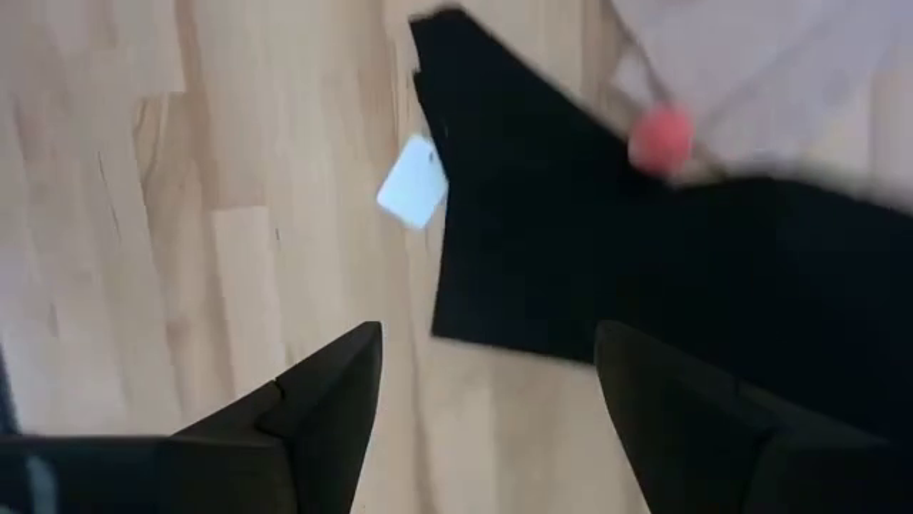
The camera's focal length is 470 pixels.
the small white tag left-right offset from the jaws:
Left: 35 mm
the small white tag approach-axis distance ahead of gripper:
188 mm
